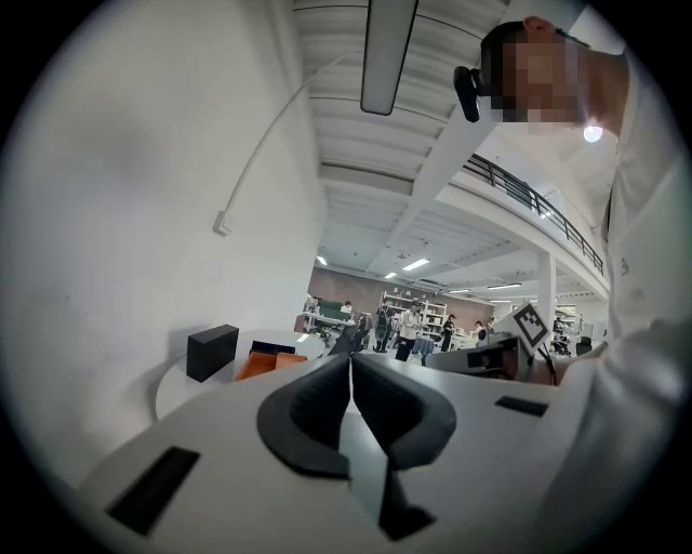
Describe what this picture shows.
A fisheye view from a gripper with black fingers looks over white tables in a large workshop, with a person in white close by on the right and other people working in the background.

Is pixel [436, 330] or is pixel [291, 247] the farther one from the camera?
pixel [436, 330]

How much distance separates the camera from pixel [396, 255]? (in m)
3.6m

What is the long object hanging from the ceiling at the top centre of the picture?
A ceiling light

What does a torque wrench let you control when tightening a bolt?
How tightly it is turned

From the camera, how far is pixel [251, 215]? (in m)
0.8m

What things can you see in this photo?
Black gripper fingers, white tables, a black box, an orange container, a black-and-white square marker, shelves, ceiling lights, a railing and several people.

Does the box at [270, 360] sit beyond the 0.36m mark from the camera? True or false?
true

